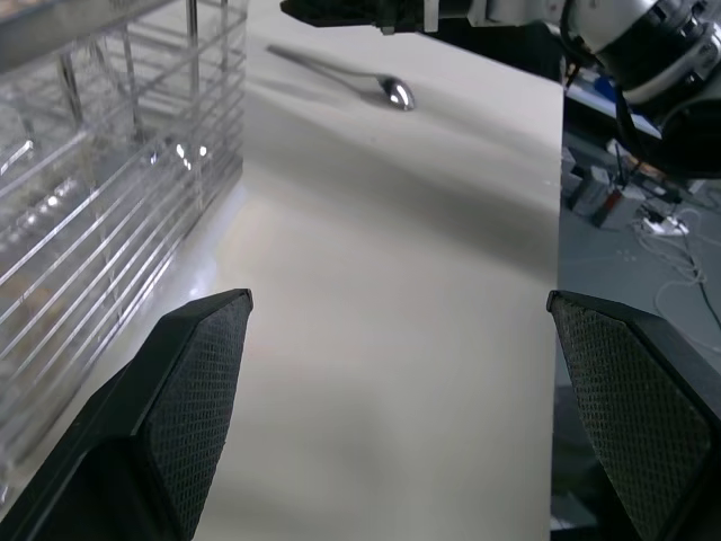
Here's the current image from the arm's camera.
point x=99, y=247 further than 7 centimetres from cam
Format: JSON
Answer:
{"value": true}
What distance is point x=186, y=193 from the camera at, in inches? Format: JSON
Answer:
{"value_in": 8.8}
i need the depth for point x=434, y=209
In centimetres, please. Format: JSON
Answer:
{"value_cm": 32.0}
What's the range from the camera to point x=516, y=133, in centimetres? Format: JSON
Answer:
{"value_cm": 45.7}
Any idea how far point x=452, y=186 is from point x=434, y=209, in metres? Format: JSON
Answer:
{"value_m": 0.042}
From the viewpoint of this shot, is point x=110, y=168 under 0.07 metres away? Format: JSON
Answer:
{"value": false}
